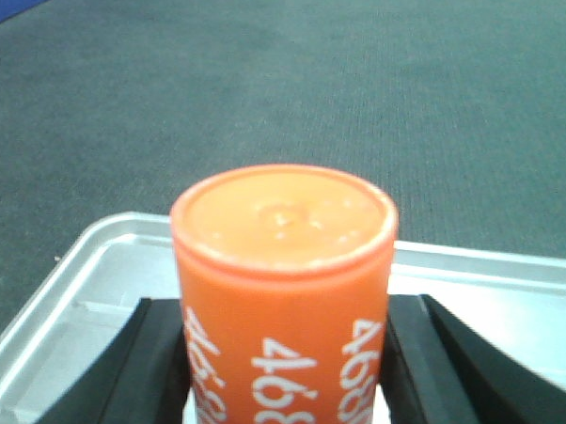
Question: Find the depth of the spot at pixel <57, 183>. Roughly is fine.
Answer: 23 centimetres

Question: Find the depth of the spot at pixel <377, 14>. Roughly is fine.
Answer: 45 centimetres

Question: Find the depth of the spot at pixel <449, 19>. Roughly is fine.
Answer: 43 centimetres

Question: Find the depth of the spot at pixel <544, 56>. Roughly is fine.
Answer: 36 centimetres

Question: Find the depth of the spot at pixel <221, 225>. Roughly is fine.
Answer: 8 centimetres

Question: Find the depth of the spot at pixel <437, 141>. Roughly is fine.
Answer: 26 centimetres

